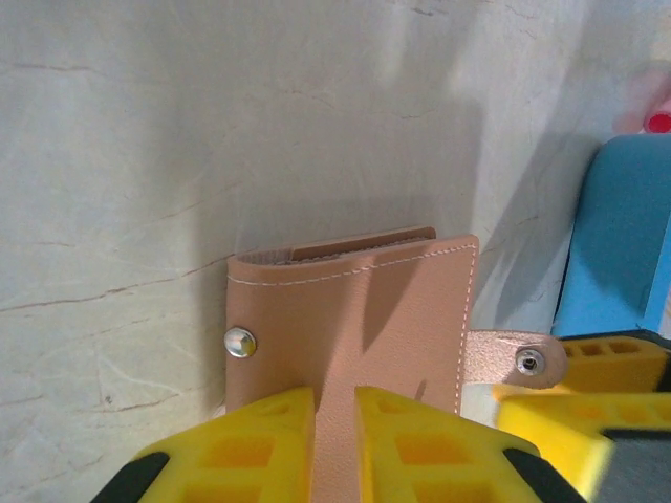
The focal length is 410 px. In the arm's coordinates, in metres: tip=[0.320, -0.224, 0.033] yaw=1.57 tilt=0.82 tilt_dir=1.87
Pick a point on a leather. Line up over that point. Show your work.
Leather: pixel (351, 314)
Where the gripper would land: (330, 406)
Error right in the picture ≈ 0.006 m
Error up in the picture ≈ 0.021 m
Picture right, in the arm's axes = (cos(yaw), sin(yaw)) = (cos(1.57), sin(1.57)) = (0.001, 1.000)
Picture up, in the arm's axes = (-sin(yaw), cos(yaw)) = (-1.000, 0.001)
Move = error right * picture right + error up * picture up = 0.006 * (0.001, 1.000) + 0.021 * (-1.000, 0.001) = (-0.021, 0.006) m
Goal = tip + move = (0.320, -0.224) + (-0.021, 0.006) = (0.299, -0.218) m
Length of the move = sqrt((-0.021)^2 + 0.006^2) = 0.022 m
Lined up already (within 0.02 m)? 0.022 >= 0.02, so no
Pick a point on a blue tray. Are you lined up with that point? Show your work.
Blue tray: pixel (619, 241)
Where the gripper would land: (330, 406)
Error right in the picture ≈ 0.210 m
Error up in the picture ≈ 0.009 m
Picture right, in the arm's axes = (cos(yaw), sin(yaw)) = (cos(1.57), sin(1.57)) = (0.001, 1.000)
Picture up, in the arm's axes = (-sin(yaw), cos(yaw)) = (-1.000, 0.001)
Move = error right * picture right + error up * picture up = 0.210 * (0.001, 1.000) + 0.009 * (-1.000, 0.001) = (-0.009, 0.210) m
Goal = tip + move = (0.320, -0.224) + (-0.009, 0.210) = (0.311, -0.014) m
Length of the move = sqrt((-0.009)^2 + 0.210^2) = 0.210 m
Lined up (within 0.02 m)? 0.210 >= 0.02, so no
